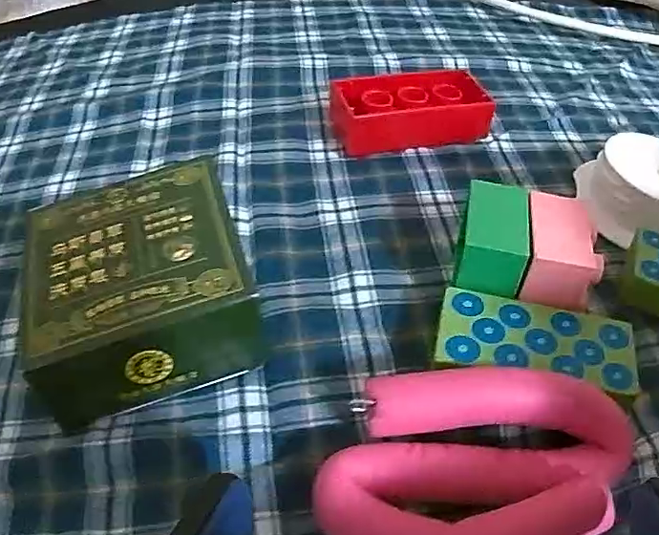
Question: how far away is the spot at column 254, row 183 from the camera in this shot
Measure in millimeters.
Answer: 226 mm

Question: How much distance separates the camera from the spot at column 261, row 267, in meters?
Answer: 0.196 m

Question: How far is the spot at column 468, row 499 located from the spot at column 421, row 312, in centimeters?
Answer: 6.8 cm

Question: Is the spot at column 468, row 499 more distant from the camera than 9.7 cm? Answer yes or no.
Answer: Yes

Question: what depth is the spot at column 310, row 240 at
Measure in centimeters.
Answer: 20.6 cm

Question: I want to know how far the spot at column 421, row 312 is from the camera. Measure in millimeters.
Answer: 184 mm

